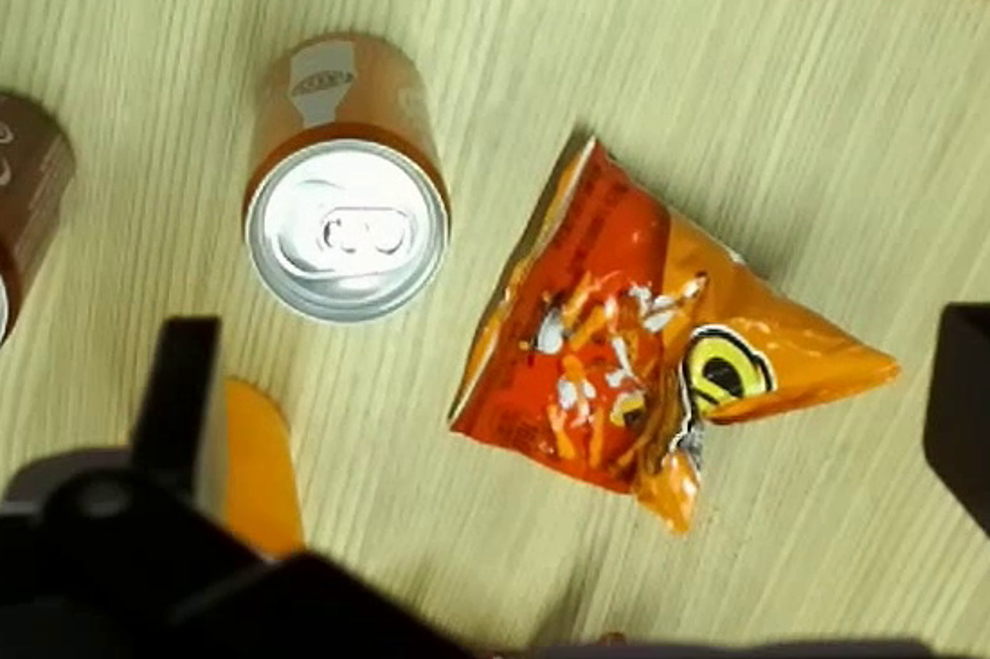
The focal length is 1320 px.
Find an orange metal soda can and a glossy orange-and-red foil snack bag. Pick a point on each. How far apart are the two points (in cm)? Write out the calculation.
Orange metal soda can: at (342, 173), depth: about 34.0 cm
Glossy orange-and-red foil snack bag: at (611, 357), depth: about 43.5 cm
Gap in the image plane: about 10.6 cm
Depth gap = 43.5 - 34.0 = 9.5 cm
Total distance = sqrt(gap in the image plane^2 + depth gap^2) = sqrt(10.6^2 + 9.5^2) = 14.2 cm
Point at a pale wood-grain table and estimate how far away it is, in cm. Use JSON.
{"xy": [969, 157], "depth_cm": 44.7}
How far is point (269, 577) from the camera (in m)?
0.10
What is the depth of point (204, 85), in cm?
44.3
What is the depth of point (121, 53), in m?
0.44
